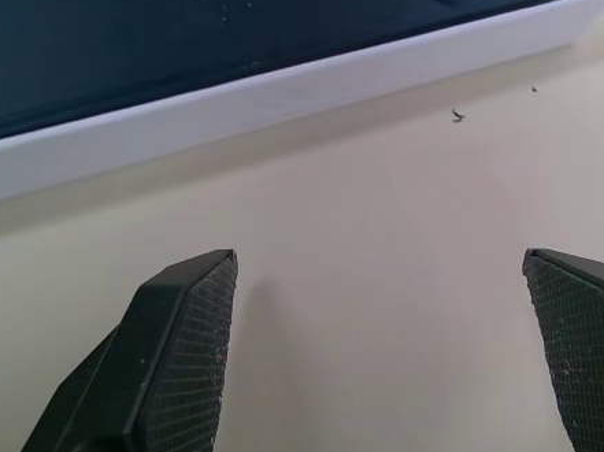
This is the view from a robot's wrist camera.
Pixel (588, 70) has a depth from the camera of 15 centimeters.
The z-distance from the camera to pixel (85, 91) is 10 centimeters.
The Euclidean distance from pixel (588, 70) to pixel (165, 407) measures 14 centimeters.
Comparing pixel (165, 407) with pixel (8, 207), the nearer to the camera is pixel (165, 407).
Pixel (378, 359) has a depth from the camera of 11 centimeters.
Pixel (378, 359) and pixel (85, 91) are 8 centimeters apart.
